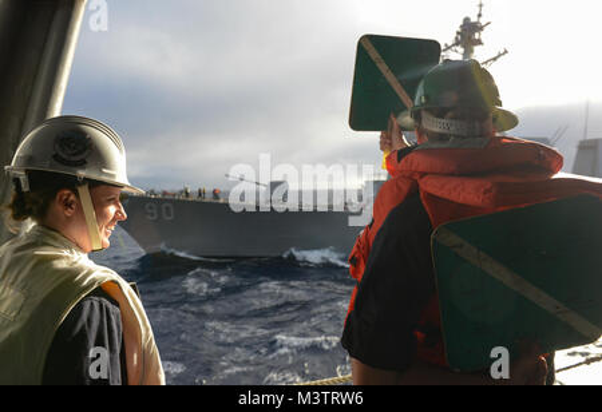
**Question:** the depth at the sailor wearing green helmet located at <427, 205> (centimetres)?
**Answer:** 84.3 cm.

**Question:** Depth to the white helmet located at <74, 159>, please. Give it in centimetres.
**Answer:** The white helmet located at <74, 159> sits about 90.2 cm away.

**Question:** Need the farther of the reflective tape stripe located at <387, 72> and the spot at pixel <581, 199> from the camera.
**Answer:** Probably the reflective tape stripe located at <387, 72>.

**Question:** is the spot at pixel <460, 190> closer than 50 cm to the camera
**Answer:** No

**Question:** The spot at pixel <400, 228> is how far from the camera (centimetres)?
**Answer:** The depth is 84.3 cm.

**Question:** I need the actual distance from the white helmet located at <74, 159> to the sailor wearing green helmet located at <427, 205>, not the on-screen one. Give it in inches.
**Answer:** Roughly 32.9 in.

